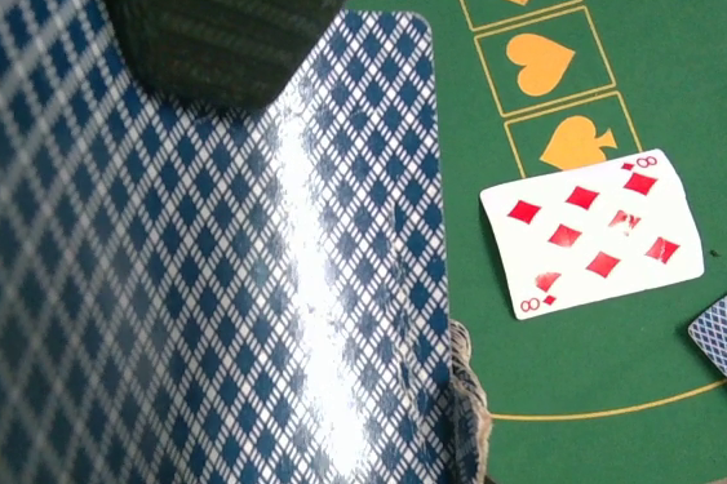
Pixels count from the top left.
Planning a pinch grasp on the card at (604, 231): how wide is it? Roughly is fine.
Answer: Close to 2 in.
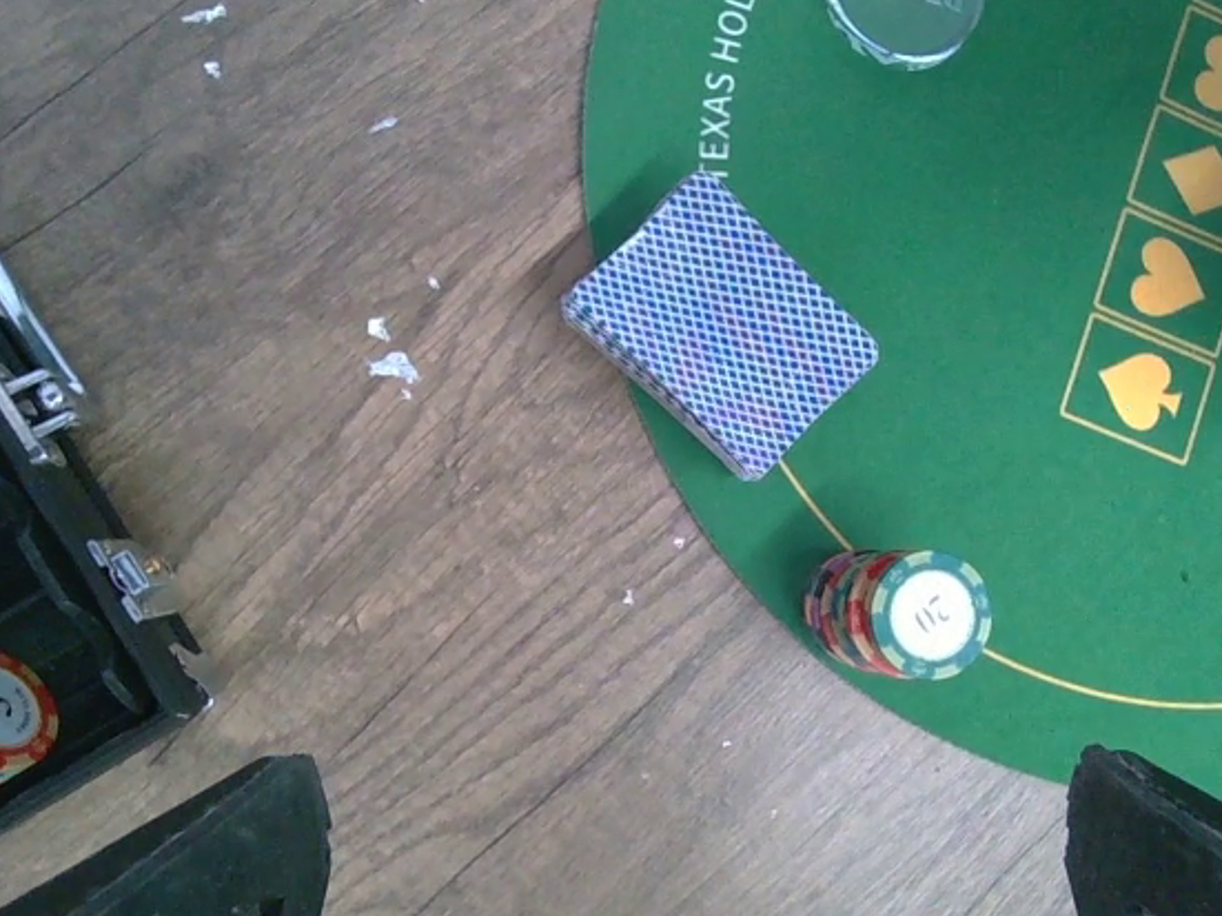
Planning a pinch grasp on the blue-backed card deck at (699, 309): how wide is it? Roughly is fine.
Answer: Close to 3 in.
